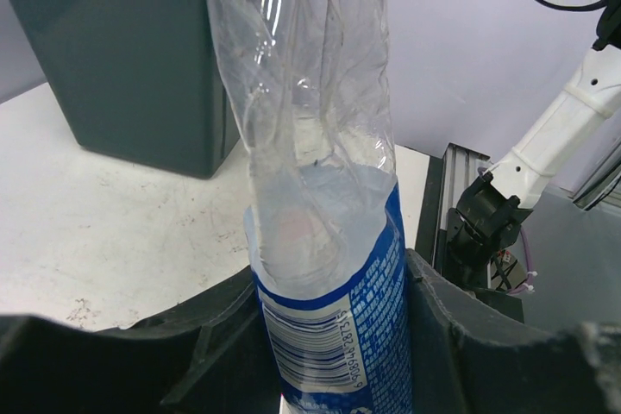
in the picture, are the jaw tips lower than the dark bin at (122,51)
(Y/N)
Y
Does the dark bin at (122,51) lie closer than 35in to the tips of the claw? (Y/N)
Y
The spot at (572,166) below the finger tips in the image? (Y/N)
N
